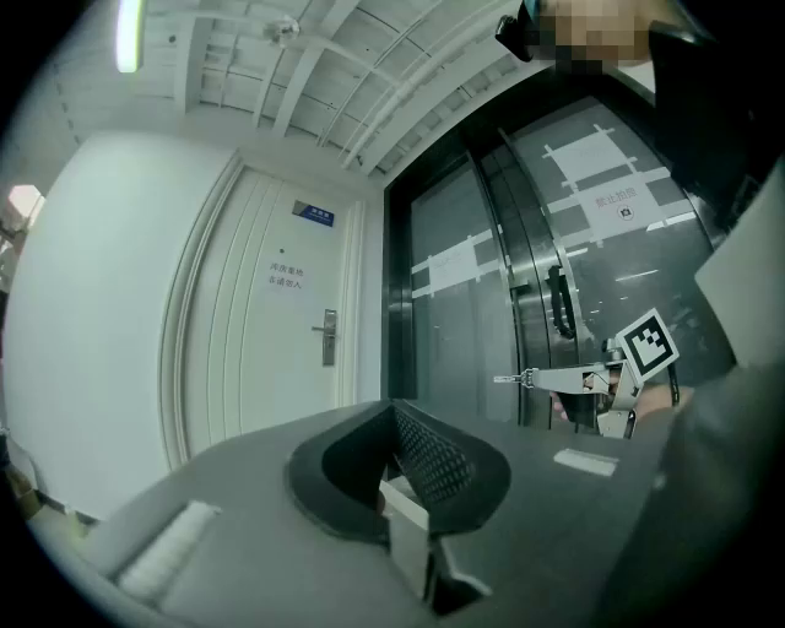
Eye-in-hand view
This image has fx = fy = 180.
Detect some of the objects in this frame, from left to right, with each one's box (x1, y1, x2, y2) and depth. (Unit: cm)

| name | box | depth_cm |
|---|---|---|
| white door | [183, 169, 361, 456] | 96.7 |
| white paper sheet | [428, 239, 478, 292] | 100.2 |
| black door handle | [548, 265, 575, 340] | 56.5 |

